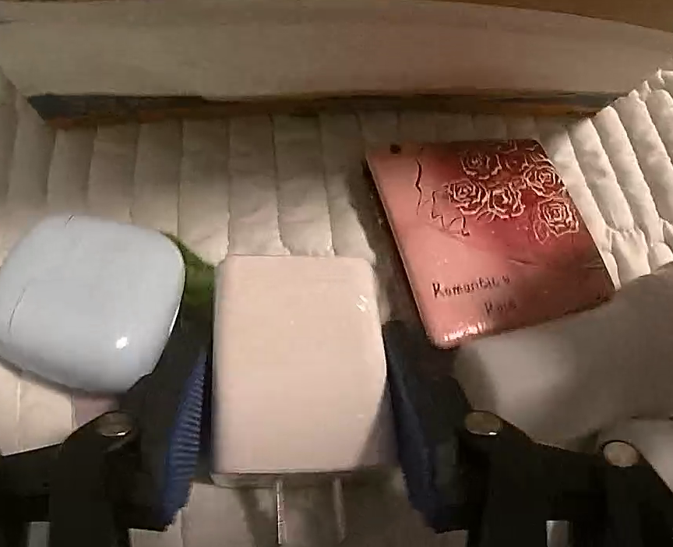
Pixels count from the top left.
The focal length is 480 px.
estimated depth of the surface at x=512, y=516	6 cm
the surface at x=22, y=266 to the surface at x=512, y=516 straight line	12 cm
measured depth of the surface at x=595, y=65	12 cm
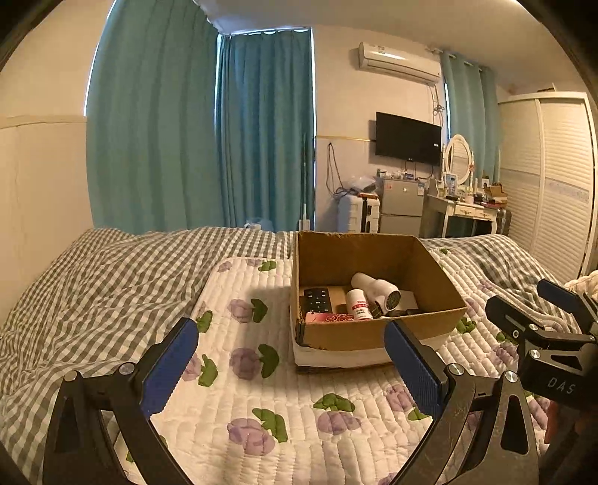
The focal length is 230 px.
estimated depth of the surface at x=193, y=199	159 cm
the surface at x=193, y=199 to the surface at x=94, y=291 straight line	146 cm
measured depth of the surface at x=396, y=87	166 cm
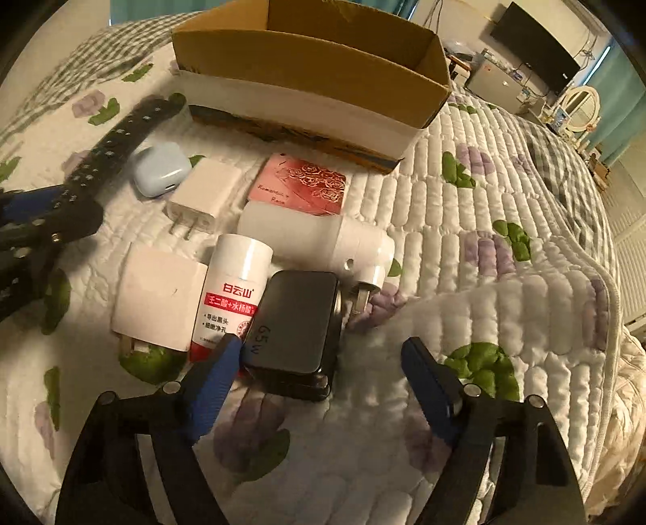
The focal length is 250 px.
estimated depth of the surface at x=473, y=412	6 cm
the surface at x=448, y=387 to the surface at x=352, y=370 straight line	6 cm
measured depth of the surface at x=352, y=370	12 cm
